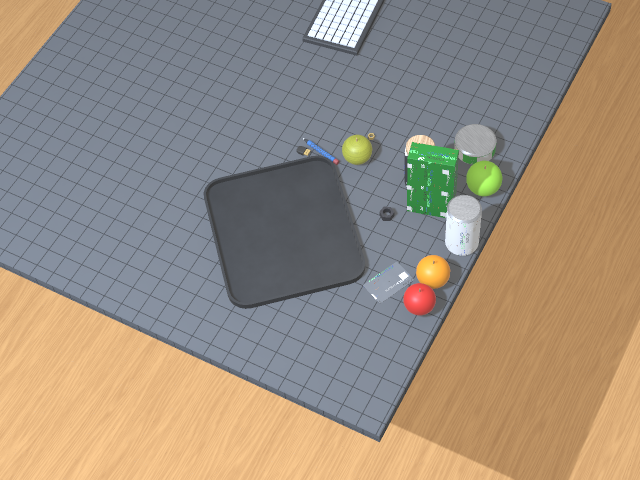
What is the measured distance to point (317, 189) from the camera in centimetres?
251.0

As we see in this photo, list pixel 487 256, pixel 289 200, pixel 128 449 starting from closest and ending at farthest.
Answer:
pixel 289 200 → pixel 128 449 → pixel 487 256

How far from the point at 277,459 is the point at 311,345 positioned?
0.814 metres

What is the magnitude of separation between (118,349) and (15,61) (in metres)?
1.104

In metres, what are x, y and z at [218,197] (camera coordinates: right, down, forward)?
(-0.208, -0.087, 2.513)

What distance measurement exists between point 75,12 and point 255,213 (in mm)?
722

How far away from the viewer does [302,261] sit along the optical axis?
7.931 feet

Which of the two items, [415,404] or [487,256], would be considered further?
[487,256]

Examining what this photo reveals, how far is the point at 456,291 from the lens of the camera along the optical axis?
2.365 meters

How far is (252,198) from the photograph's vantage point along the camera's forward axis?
250.7 centimetres

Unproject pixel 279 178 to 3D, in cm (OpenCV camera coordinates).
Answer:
(-8.4, -12.7, 253.0)

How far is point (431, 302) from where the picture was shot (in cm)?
230.4

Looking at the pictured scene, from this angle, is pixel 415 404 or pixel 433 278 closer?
pixel 433 278

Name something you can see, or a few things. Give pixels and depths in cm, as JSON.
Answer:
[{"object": "can", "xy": [475, 143], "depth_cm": 251.2}, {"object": "tray", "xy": [283, 232], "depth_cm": 245.7}]

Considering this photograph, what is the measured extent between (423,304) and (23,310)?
1.433 m

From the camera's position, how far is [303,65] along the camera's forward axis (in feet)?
8.851

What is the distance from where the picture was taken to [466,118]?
2.593m

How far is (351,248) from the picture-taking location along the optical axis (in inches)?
95.57
